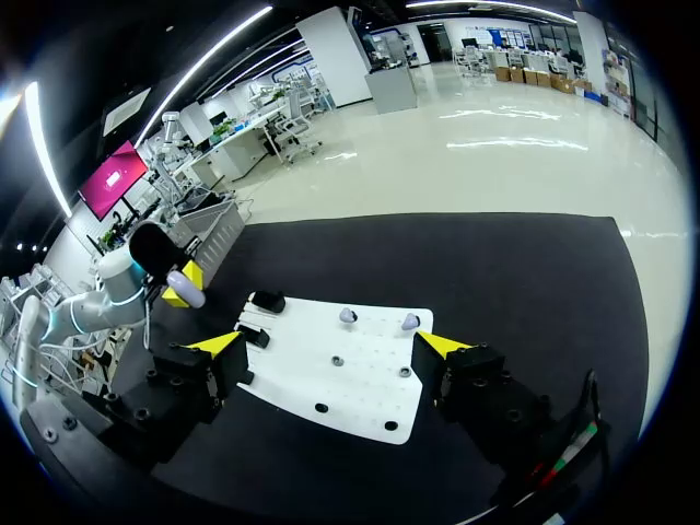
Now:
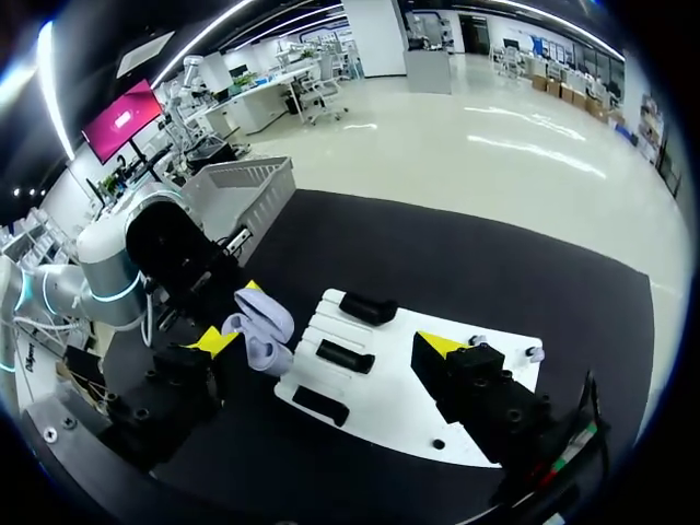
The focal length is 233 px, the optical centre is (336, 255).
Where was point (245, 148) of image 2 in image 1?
[231, 194]
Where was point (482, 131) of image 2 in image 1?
[450, 136]
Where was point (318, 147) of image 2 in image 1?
[298, 183]
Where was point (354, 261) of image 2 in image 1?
[274, 272]
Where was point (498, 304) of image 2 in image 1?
[383, 285]
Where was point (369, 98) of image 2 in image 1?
[342, 128]
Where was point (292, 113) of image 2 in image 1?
[272, 154]
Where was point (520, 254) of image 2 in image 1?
[414, 237]
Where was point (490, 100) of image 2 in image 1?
[459, 103]
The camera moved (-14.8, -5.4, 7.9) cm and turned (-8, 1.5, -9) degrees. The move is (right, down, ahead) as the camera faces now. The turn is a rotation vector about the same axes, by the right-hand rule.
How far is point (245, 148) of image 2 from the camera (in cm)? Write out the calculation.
Match in image 1: (231, 194)
Lens distortion: too large to triangulate
Depth ≈ 278.7 cm
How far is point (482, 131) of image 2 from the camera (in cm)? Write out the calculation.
Match in image 1: (450, 136)
Lens distortion: too large to triangulate
Depth ≈ 185.8 cm
